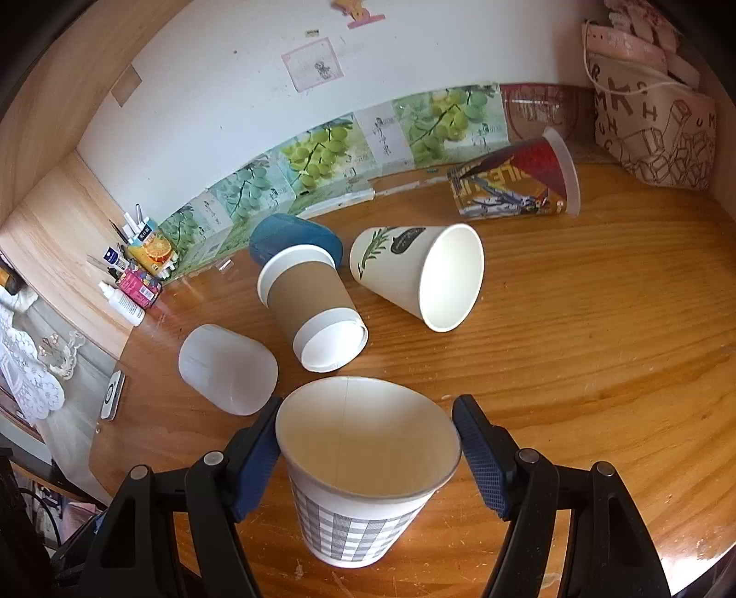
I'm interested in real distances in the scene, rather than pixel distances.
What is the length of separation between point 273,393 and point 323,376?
50 mm

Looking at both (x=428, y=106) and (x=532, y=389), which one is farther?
(x=428, y=106)

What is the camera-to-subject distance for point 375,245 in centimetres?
19.5

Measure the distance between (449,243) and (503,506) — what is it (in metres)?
0.142

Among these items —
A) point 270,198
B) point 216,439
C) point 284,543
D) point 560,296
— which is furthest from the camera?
point 270,198

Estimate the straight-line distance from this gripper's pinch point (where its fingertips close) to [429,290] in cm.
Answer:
7.4

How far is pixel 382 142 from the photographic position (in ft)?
1.189

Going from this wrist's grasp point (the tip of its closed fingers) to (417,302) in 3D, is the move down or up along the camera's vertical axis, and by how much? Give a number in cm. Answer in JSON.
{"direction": "up", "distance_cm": 4.9}

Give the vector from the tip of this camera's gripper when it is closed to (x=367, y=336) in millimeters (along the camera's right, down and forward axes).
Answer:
(-5, -29, 77)

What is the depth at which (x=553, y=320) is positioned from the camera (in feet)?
0.570

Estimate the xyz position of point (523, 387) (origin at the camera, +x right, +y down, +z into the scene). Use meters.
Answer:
(0.095, 0.039, 0.159)

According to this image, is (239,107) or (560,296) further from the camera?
(239,107)

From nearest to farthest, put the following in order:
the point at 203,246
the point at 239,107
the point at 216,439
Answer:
the point at 216,439
the point at 239,107
the point at 203,246

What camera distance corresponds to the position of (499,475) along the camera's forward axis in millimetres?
66

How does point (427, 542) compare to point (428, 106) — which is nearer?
point (427, 542)

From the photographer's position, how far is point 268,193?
0.443 m

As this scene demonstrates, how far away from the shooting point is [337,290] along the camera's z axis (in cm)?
19.9

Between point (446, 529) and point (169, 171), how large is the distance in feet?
2.136

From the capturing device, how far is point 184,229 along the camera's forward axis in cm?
50.5

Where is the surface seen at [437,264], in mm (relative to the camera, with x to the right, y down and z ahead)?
(38, -35, 160)

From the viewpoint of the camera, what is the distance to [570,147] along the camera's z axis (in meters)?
0.281

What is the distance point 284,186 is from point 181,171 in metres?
0.218

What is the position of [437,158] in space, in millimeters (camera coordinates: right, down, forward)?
(95, -244, 358)

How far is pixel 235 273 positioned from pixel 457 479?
1.241ft

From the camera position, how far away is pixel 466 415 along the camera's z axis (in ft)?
0.320

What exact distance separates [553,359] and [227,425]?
26.9 cm

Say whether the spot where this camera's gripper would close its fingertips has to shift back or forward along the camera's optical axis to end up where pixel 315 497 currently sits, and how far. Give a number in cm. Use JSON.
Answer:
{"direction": "back", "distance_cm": 5.1}
